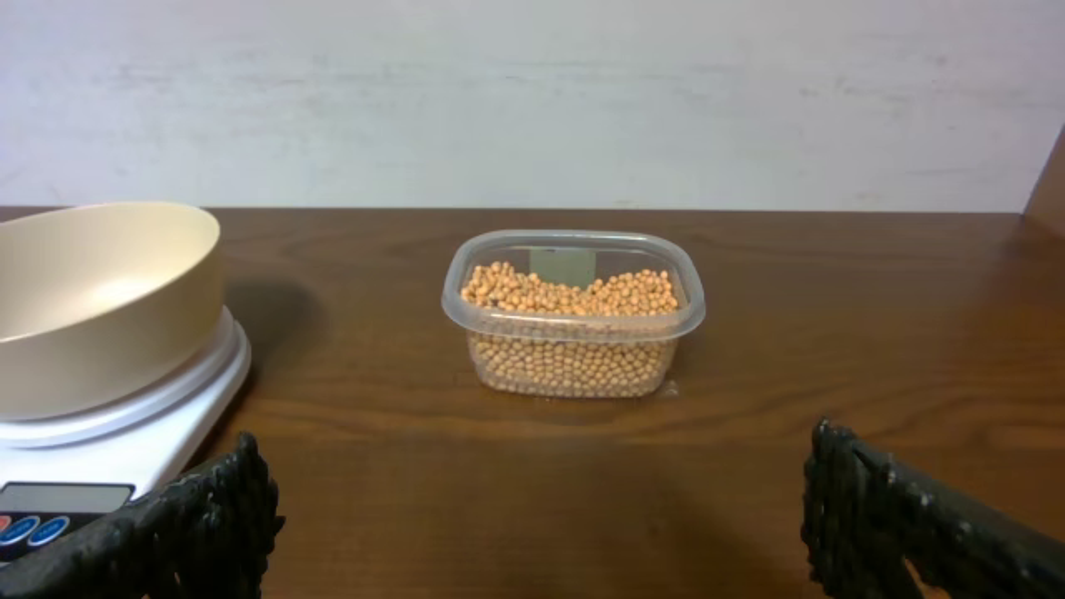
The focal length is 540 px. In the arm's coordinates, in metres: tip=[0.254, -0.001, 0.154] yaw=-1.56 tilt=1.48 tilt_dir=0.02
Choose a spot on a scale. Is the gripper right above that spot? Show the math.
Scale: at (180, 413)
Where the gripper would land: below the picture
Offset right in the picture ≈ -0.201 m
Offset up in the picture ≈ 0.165 m
Picture right, in the arm's axes = (cos(yaw), sin(yaw)) = (cos(-1.56), sin(-1.56)) = (0.011, -1.000)
Picture up, in the arm's axes = (-sin(yaw), cos(yaw)) = (1.000, 0.011)
Move = offset right * picture right + offset up * picture up = -0.201 * (0.011, -1.000) + 0.165 * (1.000, 0.011) = (0.163, 0.203) m
Goal = tip + move = (0.254, -0.001) + (0.163, 0.203) = (0.417, 0.202) m
Distance to move = sqrt(0.163^2 + 0.203^2) = 0.260 m
Lined up (within 0.02 m)? 0.260 >= 0.02, so no
